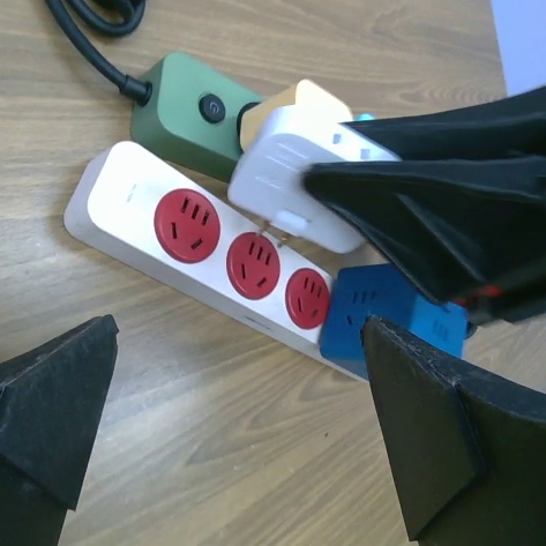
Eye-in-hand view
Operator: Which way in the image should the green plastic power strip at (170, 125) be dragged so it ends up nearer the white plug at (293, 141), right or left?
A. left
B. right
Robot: B
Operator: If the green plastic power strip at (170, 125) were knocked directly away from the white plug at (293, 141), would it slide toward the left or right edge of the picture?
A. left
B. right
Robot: A
